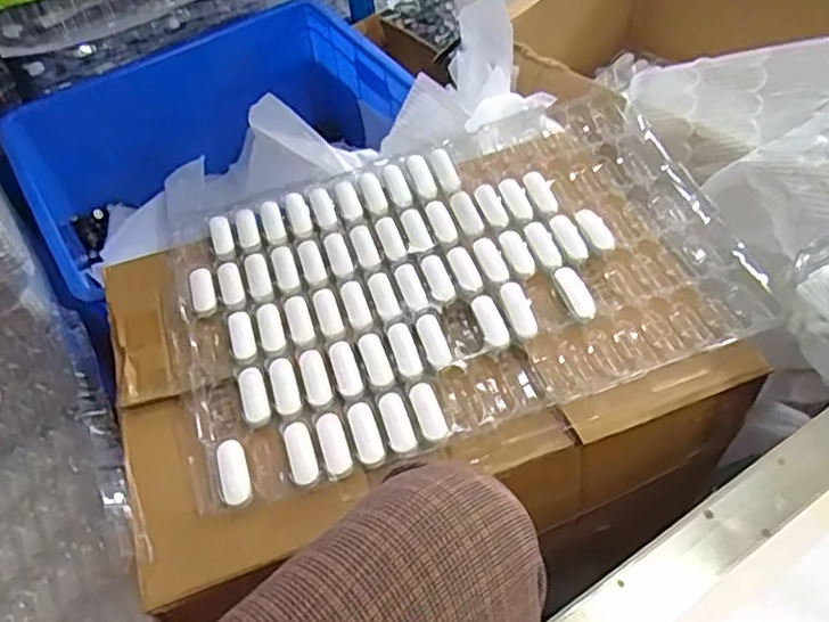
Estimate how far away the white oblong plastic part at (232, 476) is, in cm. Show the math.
Edge pixels: (229, 439), (237, 506)
True size ≈ 6.0 cm
Apparent size = sqrt((237 - 229)^2 + (506 - 439)^2) = 67 px
Focal length ≈ 680 px
Depth = focal length * true size / apparent size = 680 * 6.0 / 67 = 60.9 cm
